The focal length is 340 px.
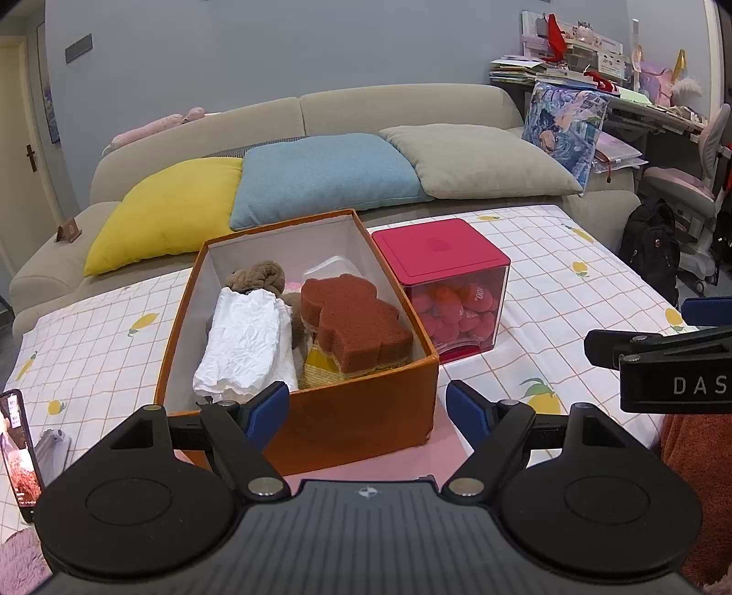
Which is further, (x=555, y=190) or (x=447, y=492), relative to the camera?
(x=555, y=190)

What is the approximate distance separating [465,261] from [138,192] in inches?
34.60

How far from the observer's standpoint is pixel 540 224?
25.01 inches

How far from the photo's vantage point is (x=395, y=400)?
0.800 feet

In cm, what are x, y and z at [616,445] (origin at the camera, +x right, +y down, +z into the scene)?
(6.5, 3.7, 6.6)

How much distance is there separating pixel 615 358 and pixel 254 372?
23.5 centimetres

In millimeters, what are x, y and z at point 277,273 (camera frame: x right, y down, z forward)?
(-107, -37, 392)

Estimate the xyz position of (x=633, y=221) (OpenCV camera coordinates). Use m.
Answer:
(0.812, -0.257, 0.788)

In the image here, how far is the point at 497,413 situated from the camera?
0.101 meters

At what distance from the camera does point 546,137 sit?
0.871 metres

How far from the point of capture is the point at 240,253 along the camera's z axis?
1.482ft

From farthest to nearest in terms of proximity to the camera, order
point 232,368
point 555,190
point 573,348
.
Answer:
point 555,190, point 573,348, point 232,368

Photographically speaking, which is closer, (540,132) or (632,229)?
(632,229)

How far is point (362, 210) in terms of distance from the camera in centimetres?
74.9

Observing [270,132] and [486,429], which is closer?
[486,429]

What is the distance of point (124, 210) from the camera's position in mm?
688

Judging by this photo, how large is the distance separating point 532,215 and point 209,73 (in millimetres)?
1403

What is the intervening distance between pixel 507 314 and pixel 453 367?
12.1 centimetres

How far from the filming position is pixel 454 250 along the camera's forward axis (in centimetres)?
34.0

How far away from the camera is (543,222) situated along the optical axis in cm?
64.9

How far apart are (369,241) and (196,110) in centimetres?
132.5

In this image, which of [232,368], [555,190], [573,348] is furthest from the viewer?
[555,190]

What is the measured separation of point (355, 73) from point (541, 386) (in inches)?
58.03
